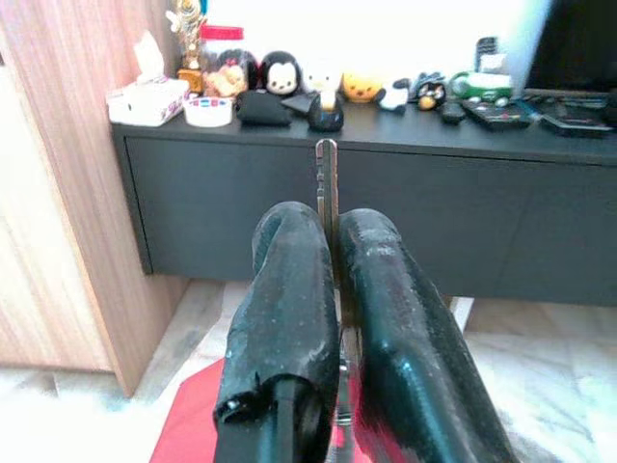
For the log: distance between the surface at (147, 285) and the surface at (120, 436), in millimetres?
About 310mm
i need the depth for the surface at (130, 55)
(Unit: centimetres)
About 77.1cm
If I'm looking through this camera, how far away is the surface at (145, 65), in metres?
About 0.714m
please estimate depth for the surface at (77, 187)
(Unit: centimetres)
About 63.3cm
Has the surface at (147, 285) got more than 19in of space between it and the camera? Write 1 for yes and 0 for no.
1
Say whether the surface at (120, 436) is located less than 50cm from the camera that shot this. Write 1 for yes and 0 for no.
0
